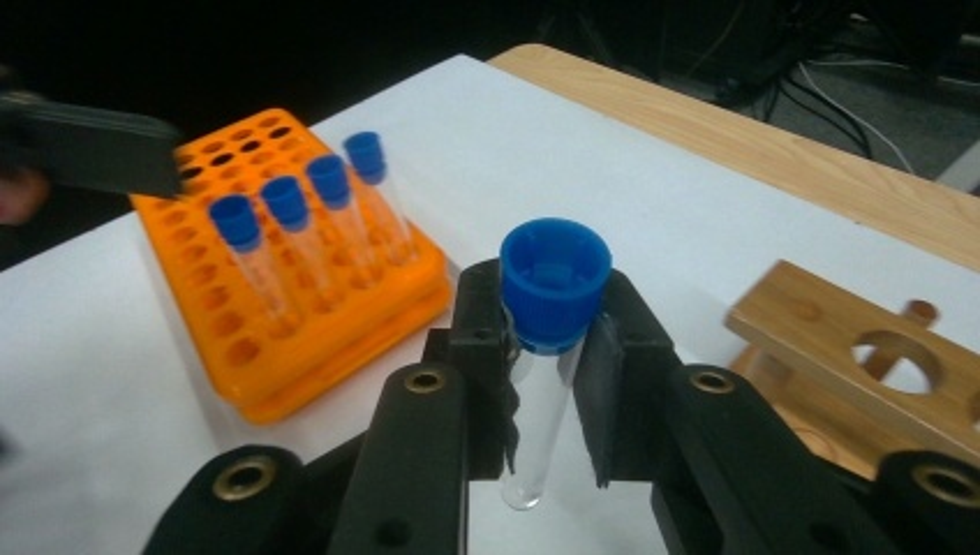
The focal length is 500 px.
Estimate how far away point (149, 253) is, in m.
0.371
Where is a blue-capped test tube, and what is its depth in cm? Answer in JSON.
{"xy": [361, 144], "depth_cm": 21.7}
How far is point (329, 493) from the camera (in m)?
0.055
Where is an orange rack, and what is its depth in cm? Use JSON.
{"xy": [271, 371], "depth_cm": 22.4}
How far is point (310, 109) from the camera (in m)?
1.085
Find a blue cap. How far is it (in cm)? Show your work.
Pixel: (232, 216)
Edges: (223, 197), (249, 248)
Size in pixels = sqrt((249 - 223)^2 + (248 - 197)^2) = 57 px
Actual size: about 2.2 cm
Depth = focal length * actual size / size in pixels = 500 * 2.2 / 57 = 19.3 cm
